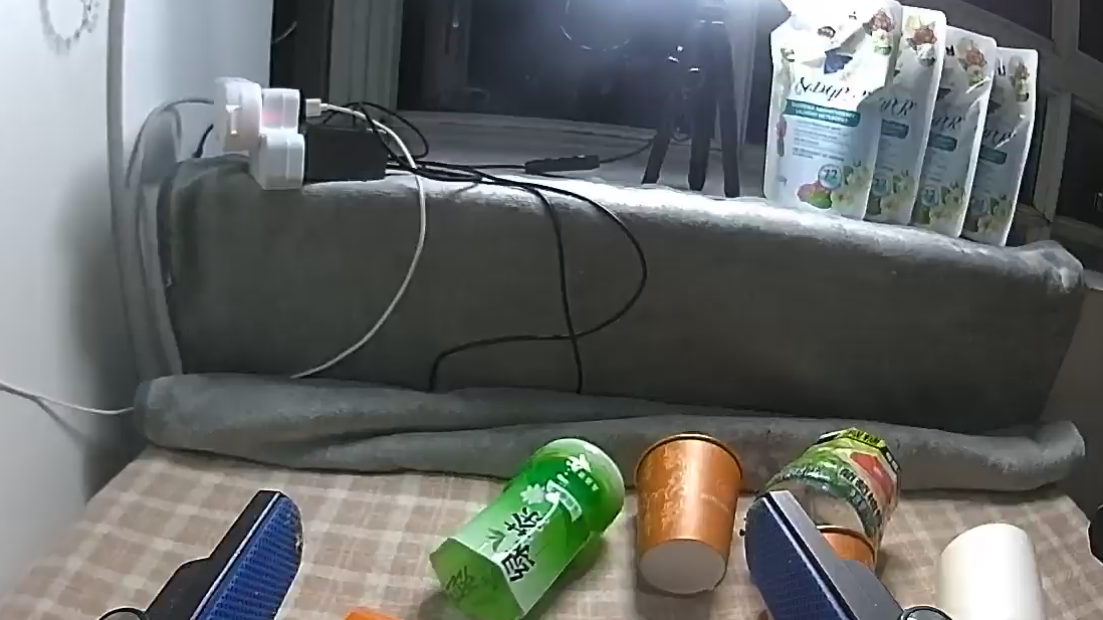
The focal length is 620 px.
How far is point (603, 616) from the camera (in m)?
0.32
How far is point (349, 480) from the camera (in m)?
0.42
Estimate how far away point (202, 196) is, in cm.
42.3
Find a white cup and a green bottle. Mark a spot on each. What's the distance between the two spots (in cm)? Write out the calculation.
White cup: at (989, 587), depth ≈ 24.6 cm
Green bottle: at (504, 560), depth ≈ 29.2 cm
Difference across the image ≈ 26.6 cm
Depth difference = 29.2 - 24.6 = 4.6 cm
Total distance = √(difference across the image² + depth difference²) = √(26.6² + 4.6²) = 27.0 cm
